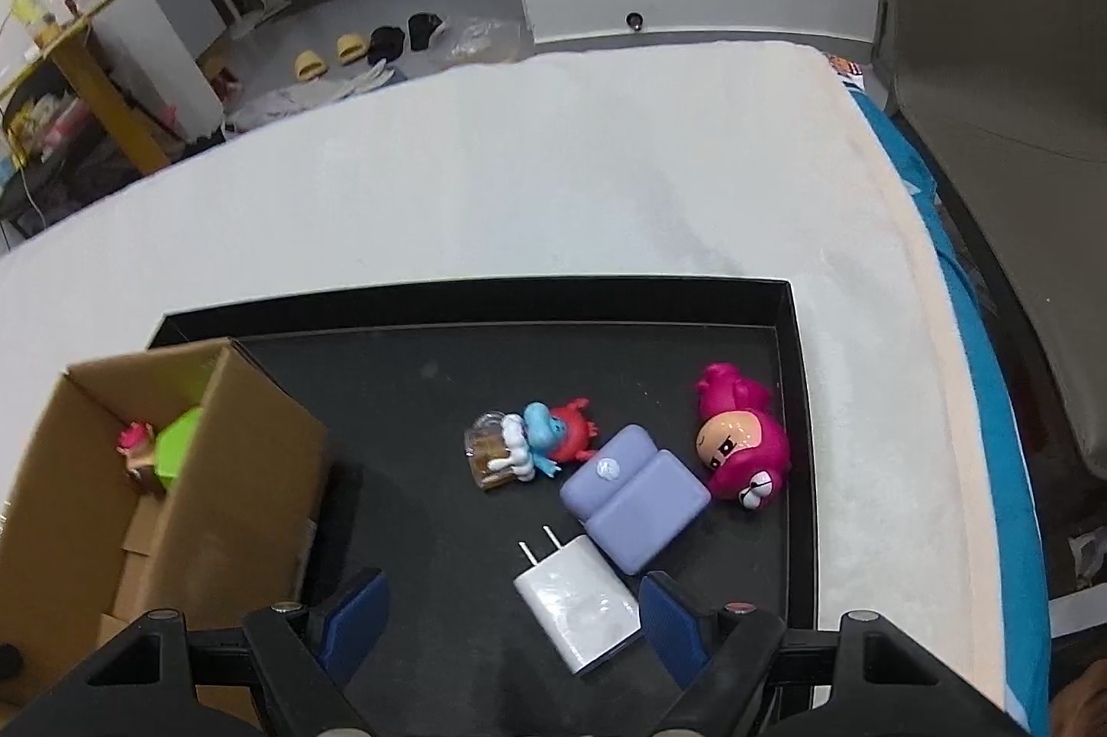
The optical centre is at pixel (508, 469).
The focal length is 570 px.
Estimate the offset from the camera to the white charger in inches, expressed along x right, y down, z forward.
(1.0, 2.5, 8.4)

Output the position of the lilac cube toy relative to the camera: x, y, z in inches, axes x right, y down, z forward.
(1.7, 0.7, 8.2)

